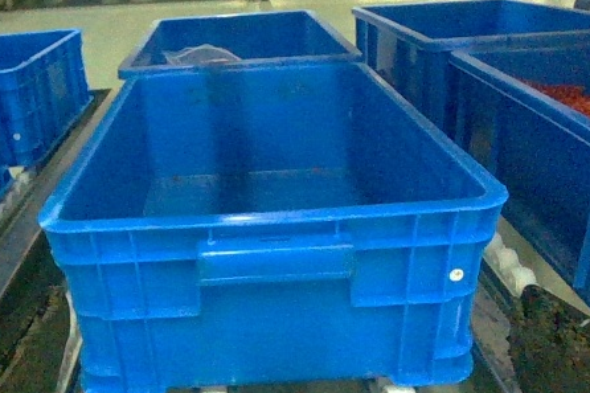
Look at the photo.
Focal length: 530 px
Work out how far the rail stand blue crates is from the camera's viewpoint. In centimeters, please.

roughly 34.3 centimetres

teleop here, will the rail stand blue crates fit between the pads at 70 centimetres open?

yes

